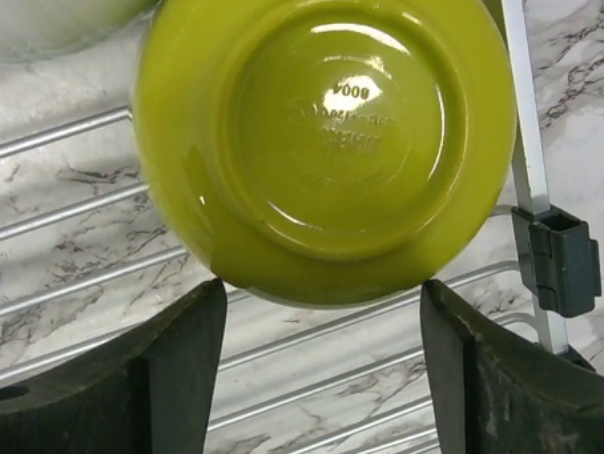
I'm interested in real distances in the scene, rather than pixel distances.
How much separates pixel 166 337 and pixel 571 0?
21.0 cm

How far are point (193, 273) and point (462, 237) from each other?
12.9 cm

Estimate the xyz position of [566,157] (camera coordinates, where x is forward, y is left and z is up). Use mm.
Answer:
(233, -123, 32)

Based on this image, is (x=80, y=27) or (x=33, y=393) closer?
(x=33, y=393)

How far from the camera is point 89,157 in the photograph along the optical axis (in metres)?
0.205

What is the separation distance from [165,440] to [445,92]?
9.6 centimetres

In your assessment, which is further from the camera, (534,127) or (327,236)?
(534,127)

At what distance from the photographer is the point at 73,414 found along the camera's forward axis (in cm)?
7.1

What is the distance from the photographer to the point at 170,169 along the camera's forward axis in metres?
0.124

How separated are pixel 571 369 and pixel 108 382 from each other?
0.239ft

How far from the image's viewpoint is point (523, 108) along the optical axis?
149 mm

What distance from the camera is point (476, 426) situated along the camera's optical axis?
3.33 inches

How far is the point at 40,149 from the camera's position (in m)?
0.202

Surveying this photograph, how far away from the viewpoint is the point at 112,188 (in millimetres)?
211

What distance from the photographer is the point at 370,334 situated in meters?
0.250

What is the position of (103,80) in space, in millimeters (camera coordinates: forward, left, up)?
(197, 73, 54)

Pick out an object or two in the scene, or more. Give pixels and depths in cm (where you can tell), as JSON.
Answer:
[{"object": "dish rack", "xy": [520, 68]}, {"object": "lime green bowl", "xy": [325, 108], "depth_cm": 11.8}]

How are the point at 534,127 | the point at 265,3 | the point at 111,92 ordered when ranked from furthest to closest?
the point at 111,92 → the point at 534,127 → the point at 265,3
